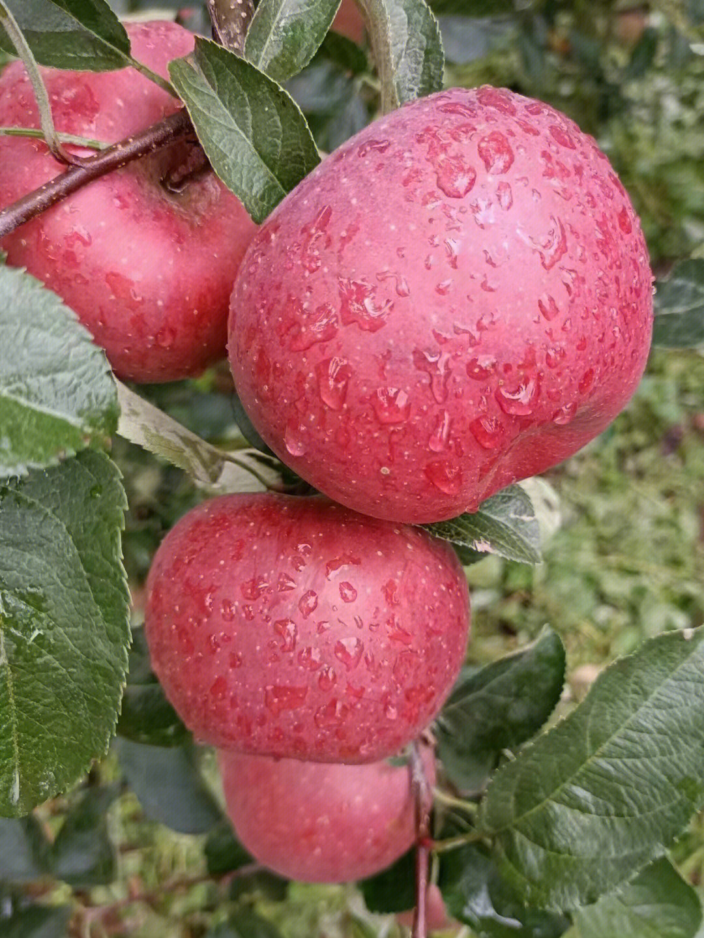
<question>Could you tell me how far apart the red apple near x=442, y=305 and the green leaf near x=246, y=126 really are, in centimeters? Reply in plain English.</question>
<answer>Around 6 cm.</answer>
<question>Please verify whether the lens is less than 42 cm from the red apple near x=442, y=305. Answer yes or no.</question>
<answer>yes</answer>
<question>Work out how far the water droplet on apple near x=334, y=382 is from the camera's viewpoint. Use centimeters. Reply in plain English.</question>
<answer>The depth is 23 cm.</answer>
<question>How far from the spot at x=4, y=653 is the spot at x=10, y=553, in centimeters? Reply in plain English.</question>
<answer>My estimate is 2 cm.</answer>
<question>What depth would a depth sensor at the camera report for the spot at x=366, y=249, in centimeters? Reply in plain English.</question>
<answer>Somewhere near 22 cm.</answer>
